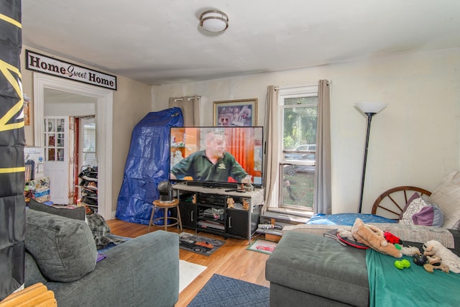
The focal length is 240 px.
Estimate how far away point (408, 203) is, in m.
2.572
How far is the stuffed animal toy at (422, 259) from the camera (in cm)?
163.9
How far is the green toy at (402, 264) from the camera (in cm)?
159.2
